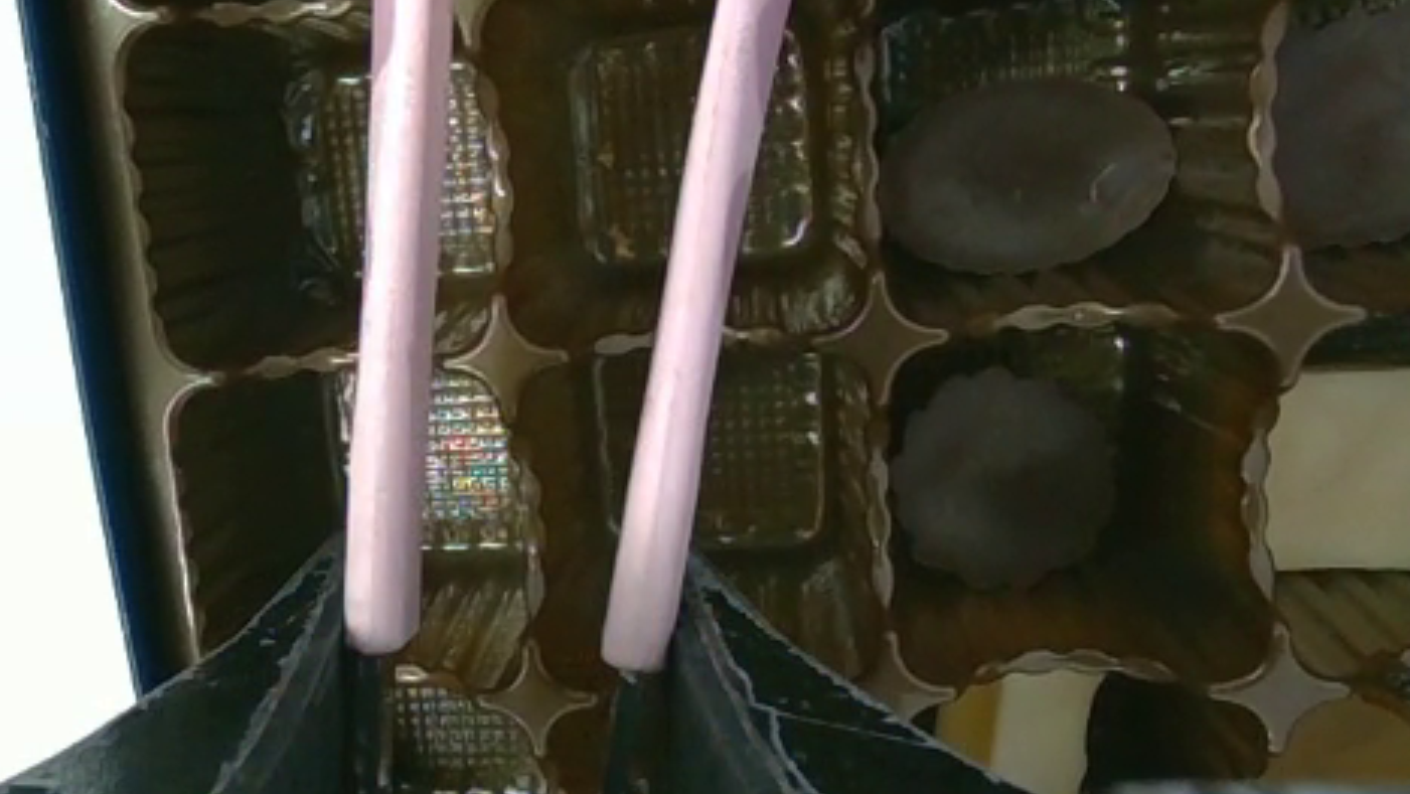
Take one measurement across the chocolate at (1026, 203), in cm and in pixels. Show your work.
Physical size: about 2.3 cm
Endpoints: (1026, 80), (1026, 270)
Apparent size = 270 - 80 = 190 px
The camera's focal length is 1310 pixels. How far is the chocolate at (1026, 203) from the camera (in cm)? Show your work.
Distance from the camera = focal length * physical size / apparent size = 1310 * 2.3 / 190 = 15.9 cm
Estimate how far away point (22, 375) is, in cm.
22.0
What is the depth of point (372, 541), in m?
0.11
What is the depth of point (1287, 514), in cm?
16.6
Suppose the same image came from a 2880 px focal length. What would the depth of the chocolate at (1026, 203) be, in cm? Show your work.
Distance from the camera = focal length * physical size / apparent size = 2880 * 2.3 / 190 = 34.9 cm
